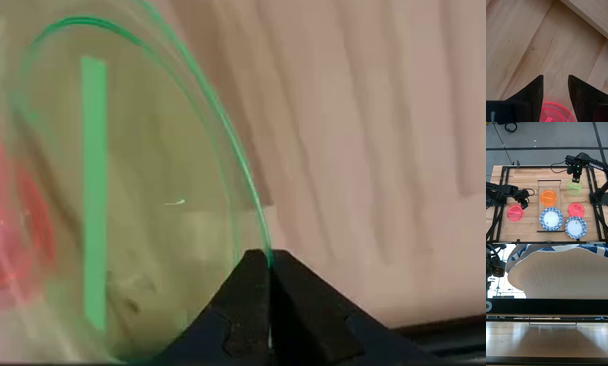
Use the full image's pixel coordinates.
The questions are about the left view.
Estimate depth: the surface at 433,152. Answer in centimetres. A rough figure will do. roughly 29 cm
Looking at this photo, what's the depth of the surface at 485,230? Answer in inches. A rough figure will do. roughly 12 in
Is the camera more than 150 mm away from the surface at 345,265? yes
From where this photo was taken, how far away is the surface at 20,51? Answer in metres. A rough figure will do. roughly 0.28 m
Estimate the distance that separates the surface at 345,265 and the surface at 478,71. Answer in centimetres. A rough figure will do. roughly 15 cm
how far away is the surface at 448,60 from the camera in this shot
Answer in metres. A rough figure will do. roughly 0.27 m
